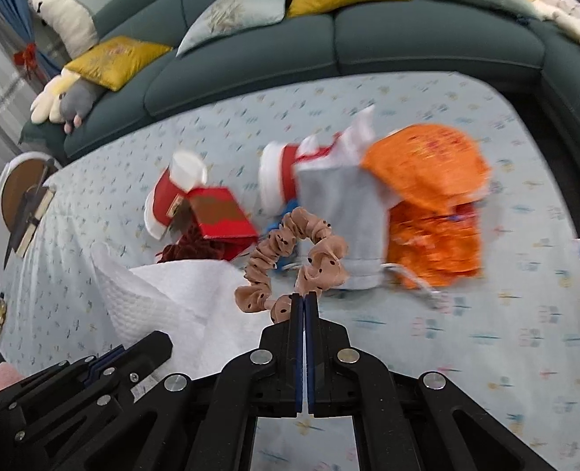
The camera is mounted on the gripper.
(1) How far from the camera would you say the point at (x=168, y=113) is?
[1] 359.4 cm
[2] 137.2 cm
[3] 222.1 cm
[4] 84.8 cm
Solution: [4] 84.8 cm
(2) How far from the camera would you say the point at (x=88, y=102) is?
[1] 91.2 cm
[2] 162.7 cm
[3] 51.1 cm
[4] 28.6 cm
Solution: [1] 91.2 cm
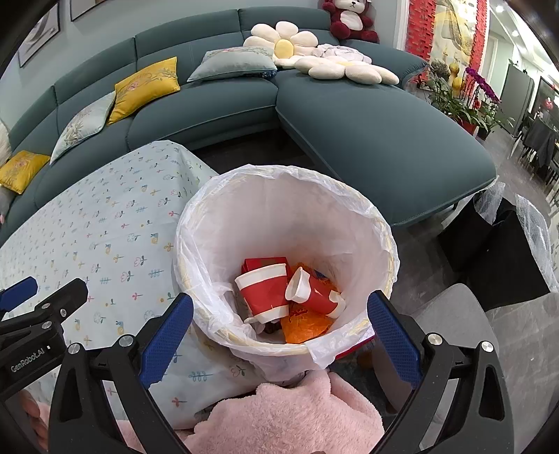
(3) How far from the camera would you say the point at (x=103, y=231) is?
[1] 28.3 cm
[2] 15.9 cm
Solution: [1] 28.3 cm
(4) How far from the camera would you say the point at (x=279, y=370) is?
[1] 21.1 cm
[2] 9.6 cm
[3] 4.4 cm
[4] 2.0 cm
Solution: [1] 21.1 cm
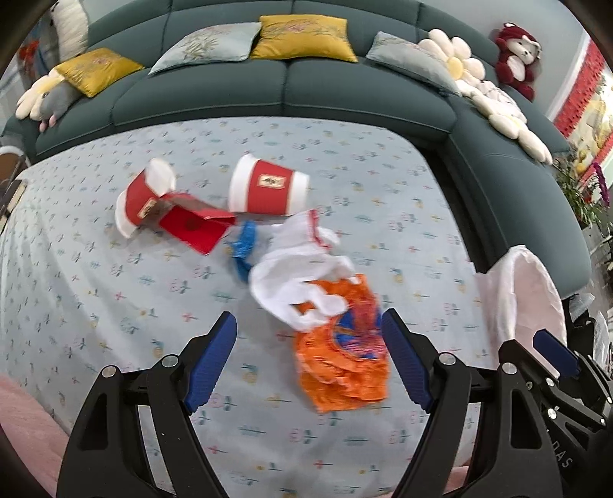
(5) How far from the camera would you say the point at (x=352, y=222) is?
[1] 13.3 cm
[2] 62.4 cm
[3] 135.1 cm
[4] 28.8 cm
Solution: [4] 28.8 cm
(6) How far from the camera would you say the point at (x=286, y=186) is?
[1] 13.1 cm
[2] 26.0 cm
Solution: [2] 26.0 cm
